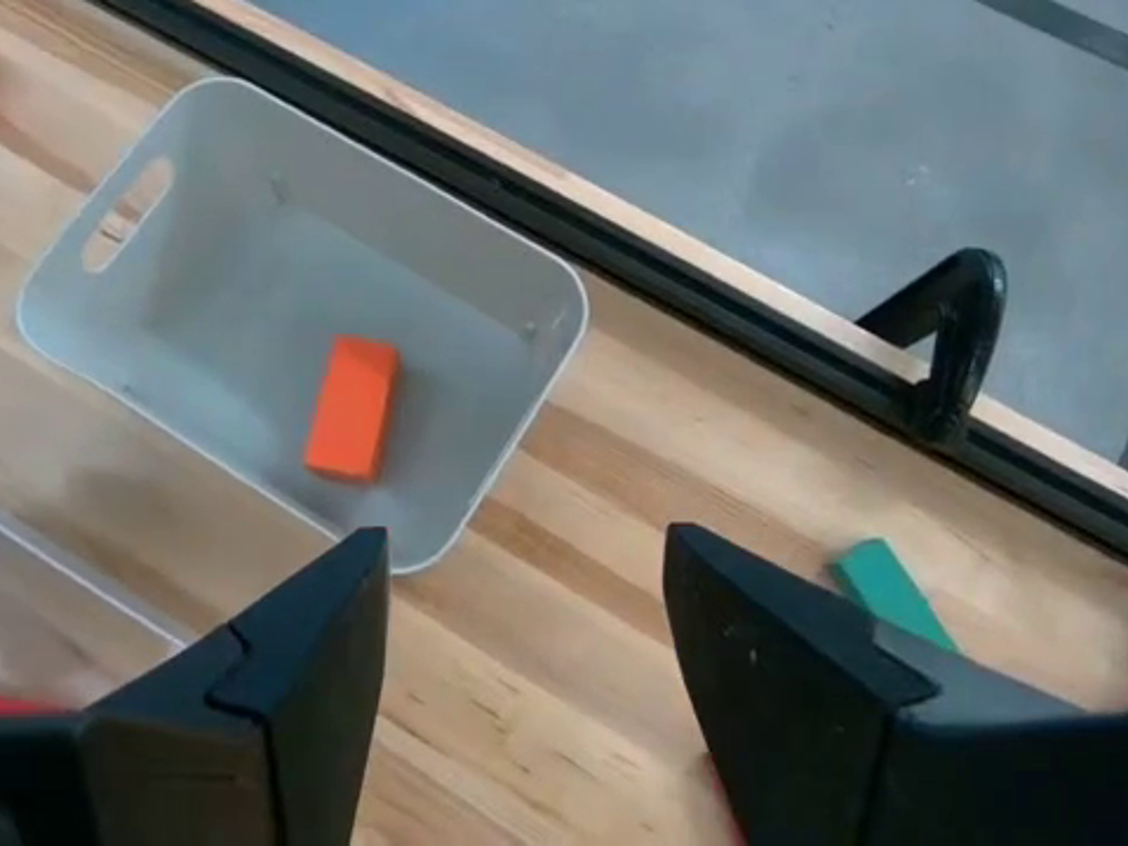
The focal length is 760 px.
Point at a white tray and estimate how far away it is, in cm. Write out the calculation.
Position in the image: (99, 306)
Edges: (100, 187), (517, 440)
Size in pixels = sqrt((517 - 100)**2 + (440 - 187)**2) = 488 px
Real size ~ 20.9 cm
Distance from the camera = focal length * real size / size in pixels = 760 * 20.9 / 488 = 32.5 cm
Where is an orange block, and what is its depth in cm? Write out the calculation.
Position in the image: (351, 405)
Edges: (338, 477), (369, 340)
Size in pixels = sqrt((369 - 338)**2 + (477 - 340)**2) = 140 px
Real size ~ 6.3 cm
Distance from the camera = focal length * real size / size in pixels = 760 * 6.3 / 140 = 34.2 cm
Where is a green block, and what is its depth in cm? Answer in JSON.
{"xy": [891, 591], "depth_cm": 33.3}
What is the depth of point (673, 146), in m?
1.380
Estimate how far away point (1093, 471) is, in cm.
35.2
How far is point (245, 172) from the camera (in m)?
0.371
